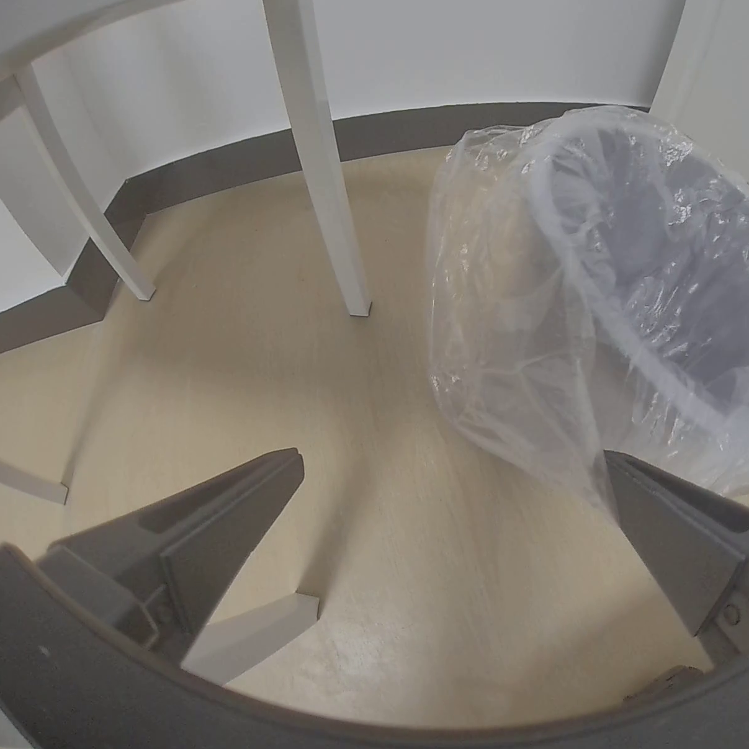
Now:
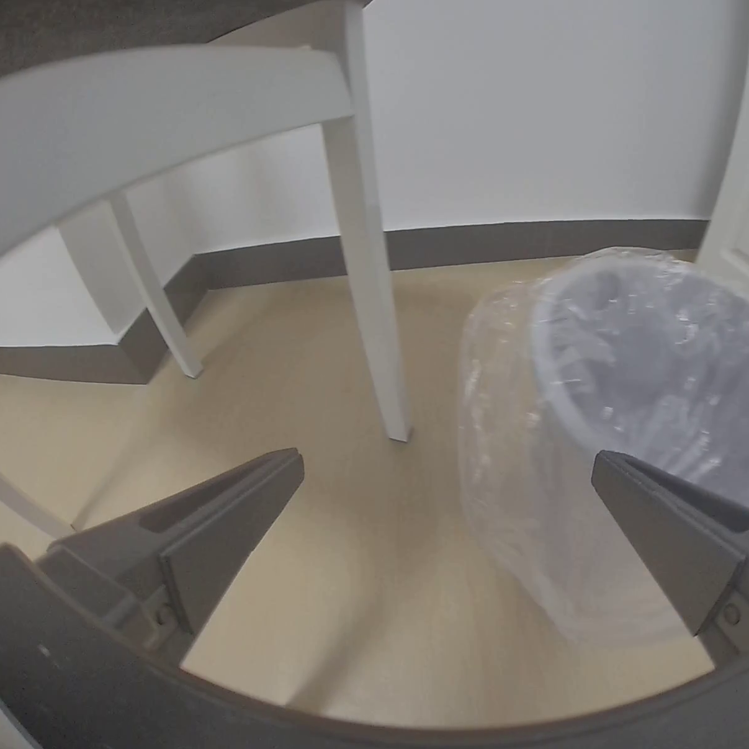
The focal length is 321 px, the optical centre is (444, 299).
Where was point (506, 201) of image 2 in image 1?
[448, 84]
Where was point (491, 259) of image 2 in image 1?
[435, 144]
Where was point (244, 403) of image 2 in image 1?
[203, 310]
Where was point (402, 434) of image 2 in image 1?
[362, 309]
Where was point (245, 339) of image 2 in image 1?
[193, 251]
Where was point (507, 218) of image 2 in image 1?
[449, 101]
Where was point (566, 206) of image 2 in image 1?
[510, 89]
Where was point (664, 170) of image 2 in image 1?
[610, 57]
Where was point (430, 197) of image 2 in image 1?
[368, 83]
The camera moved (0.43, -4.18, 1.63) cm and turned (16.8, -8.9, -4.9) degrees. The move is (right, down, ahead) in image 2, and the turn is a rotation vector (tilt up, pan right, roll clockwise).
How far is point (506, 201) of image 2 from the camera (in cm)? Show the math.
Match in image 1: (448, 84)
Lens distortion: too large to triangulate
Depth: about 65.0 cm
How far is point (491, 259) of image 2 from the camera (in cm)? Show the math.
Match in image 1: (435, 144)
Lens distortion: too large to triangulate
Depth: about 71.8 cm
